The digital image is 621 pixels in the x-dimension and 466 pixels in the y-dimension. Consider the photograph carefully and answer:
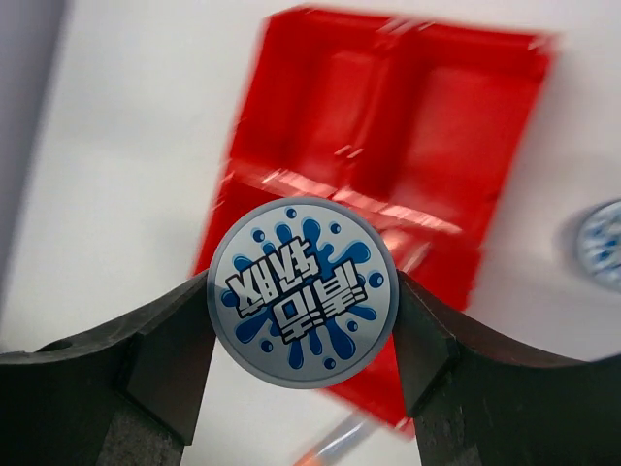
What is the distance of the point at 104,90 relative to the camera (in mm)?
524

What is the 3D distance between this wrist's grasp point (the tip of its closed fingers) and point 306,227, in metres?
0.031

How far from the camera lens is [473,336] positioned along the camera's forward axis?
8.3 cm

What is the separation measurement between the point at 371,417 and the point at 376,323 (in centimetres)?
29.2

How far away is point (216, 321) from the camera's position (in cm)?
12.6

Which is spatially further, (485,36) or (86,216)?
(86,216)

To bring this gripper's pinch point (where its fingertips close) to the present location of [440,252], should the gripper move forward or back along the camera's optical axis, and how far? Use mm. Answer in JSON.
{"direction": "forward", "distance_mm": 133}

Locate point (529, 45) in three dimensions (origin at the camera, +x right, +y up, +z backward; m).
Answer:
(0.157, 0.139, -0.282)

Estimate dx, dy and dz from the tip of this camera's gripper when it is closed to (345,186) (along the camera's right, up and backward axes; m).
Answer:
(0.028, 0.054, -0.161)

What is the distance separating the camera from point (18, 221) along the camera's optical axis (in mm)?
578

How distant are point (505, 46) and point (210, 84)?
1.062 ft

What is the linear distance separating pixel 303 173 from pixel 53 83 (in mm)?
443

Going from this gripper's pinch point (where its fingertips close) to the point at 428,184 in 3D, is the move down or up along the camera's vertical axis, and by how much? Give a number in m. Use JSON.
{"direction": "up", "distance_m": 0.062}

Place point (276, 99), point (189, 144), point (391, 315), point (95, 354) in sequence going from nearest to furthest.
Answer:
point (95, 354) < point (391, 315) < point (276, 99) < point (189, 144)

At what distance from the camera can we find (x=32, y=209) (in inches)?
22.37

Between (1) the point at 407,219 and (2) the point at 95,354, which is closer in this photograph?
(2) the point at 95,354

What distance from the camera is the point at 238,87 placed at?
17.42 inches

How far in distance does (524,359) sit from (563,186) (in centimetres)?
31.2

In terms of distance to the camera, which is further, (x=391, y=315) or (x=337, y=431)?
(x=337, y=431)

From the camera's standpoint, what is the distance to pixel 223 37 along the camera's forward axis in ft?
1.487

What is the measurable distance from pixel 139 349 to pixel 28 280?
0.629 metres

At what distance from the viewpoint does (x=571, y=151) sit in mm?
318

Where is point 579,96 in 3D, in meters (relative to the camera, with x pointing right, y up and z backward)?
(0.220, 0.113, -0.317)

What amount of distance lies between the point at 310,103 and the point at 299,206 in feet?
1.011

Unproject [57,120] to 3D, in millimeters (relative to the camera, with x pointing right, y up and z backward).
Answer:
(-386, 162, -556)

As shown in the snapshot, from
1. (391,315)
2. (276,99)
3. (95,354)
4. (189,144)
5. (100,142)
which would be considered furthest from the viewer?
(100,142)

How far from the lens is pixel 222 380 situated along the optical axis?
43.4 cm
